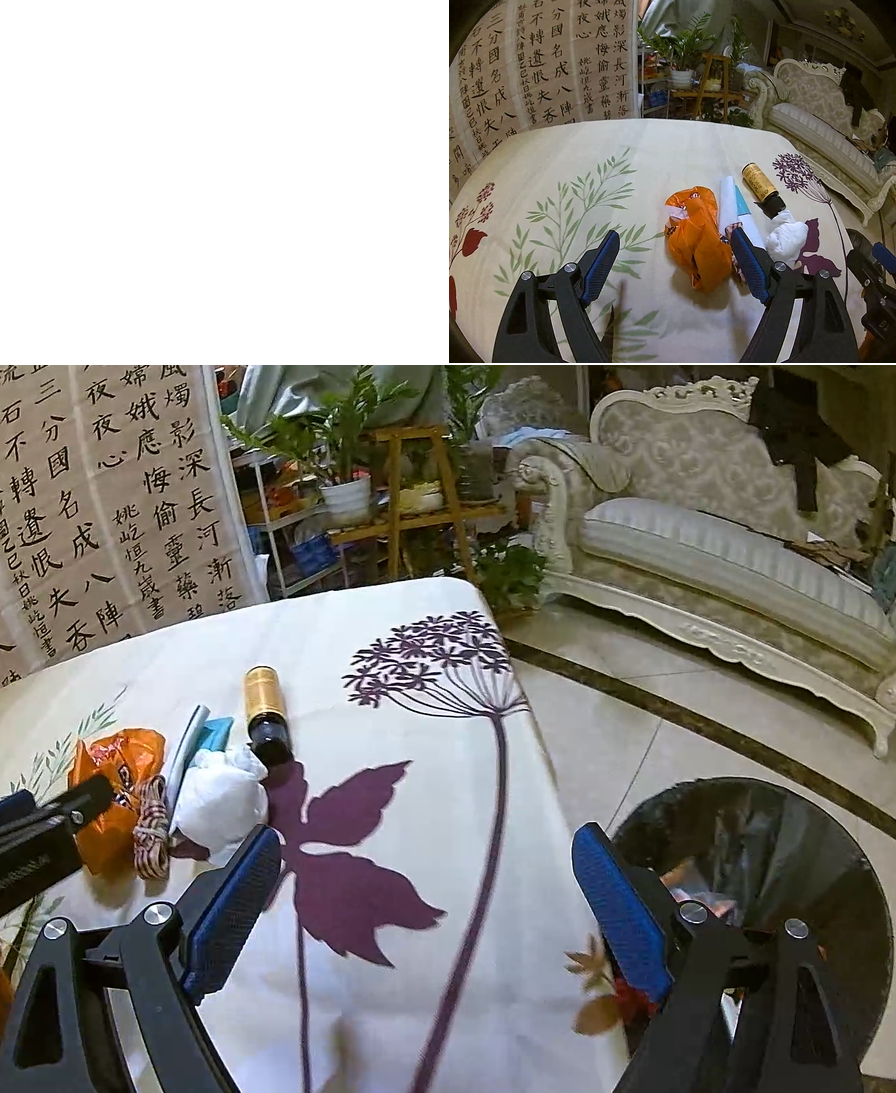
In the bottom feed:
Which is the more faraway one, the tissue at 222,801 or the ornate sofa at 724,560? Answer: ornate sofa
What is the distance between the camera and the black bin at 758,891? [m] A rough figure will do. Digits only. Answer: 0.23
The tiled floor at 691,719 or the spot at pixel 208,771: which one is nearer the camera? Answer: spot at pixel 208,771
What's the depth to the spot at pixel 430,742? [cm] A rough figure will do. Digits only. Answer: 21
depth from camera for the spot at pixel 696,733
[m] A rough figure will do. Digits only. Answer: 1.05
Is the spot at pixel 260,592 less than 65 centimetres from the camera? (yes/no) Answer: No.
